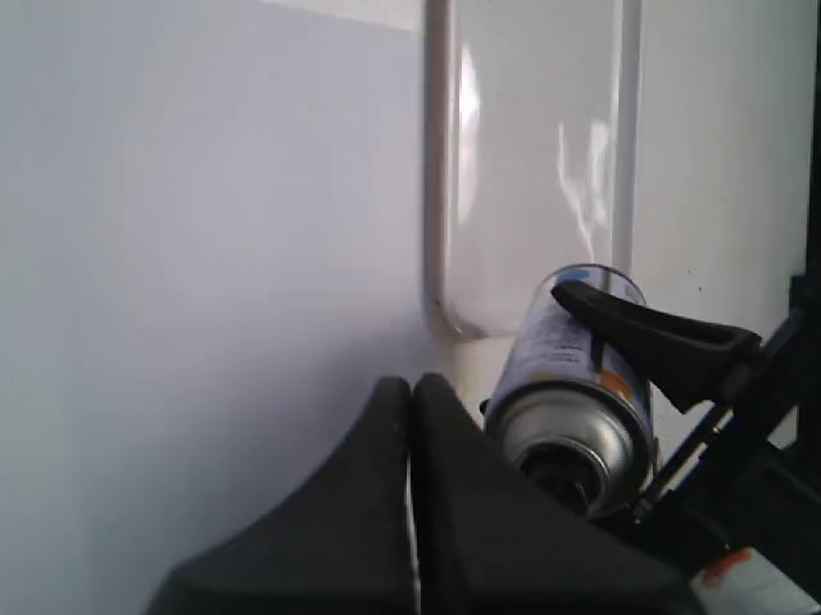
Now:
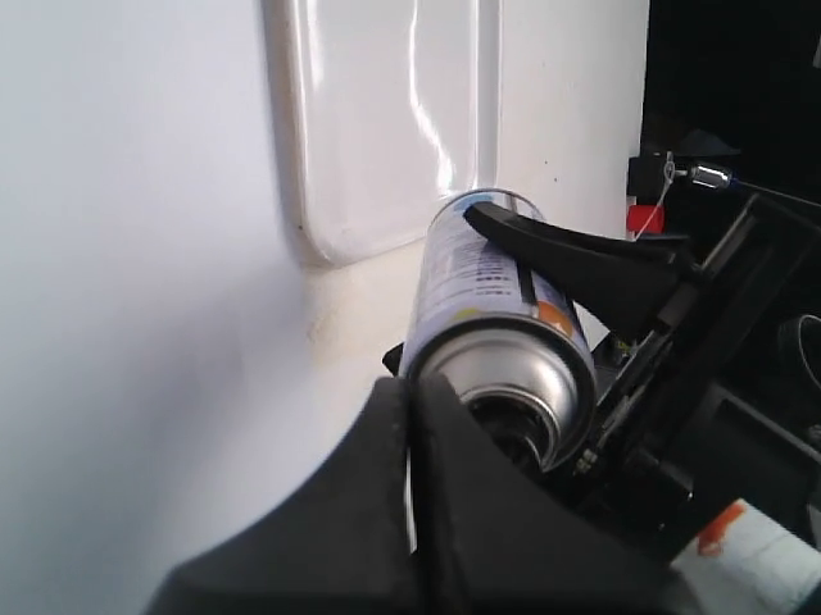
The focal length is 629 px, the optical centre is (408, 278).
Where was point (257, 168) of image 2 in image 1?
[406, 249]
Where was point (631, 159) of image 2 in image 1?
[794, 277]
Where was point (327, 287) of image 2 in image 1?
[458, 357]
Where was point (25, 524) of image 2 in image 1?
[201, 508]
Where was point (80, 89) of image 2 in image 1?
[286, 181]
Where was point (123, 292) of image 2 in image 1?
[295, 335]
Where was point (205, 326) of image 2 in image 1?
[353, 373]
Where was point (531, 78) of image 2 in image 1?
[670, 190]
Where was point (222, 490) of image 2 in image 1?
hidden
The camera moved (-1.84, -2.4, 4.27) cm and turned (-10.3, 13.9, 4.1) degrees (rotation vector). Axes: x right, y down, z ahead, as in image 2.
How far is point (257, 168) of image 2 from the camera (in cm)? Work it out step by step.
In image 1: (406, 249)
Lens distortion: small
Corrected for the turn = (406, 249) rotated by (10.3, -13.9, -4.1) degrees = (241, 136)
Disparity in y = 136 - 168 = -32 px
Pixels from centre = 136 - 278 = -142 px
Depth = (focal length * move down - pixels from centre * move ahead) / disparity = (629 * (-2.4) - (-142) * 4.27) / (-32) = (-1509.6 - (-606.34)) / (-32) = -903.26 / (-32) = 28.2 cm
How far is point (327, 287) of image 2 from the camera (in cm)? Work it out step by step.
In image 1: (458, 357)
Lens distortion: small
Corrected for the turn = (458, 357) rotated by (10.3, -13.9, -4.1) degrees = (306, 245)
Disparity in y = 245 - 287 = -42 px
Pixels from centre = 245 - 278 = -33 px
Depth = (focal length * move down - pixels from centre * move ahead) / disparity = (629 * (-2.4) - (-33) * 4.27) / (-42) = (-1509.6 - (-140.91)) / (-42) = -1368.69 / (-42) = 32.6 cm
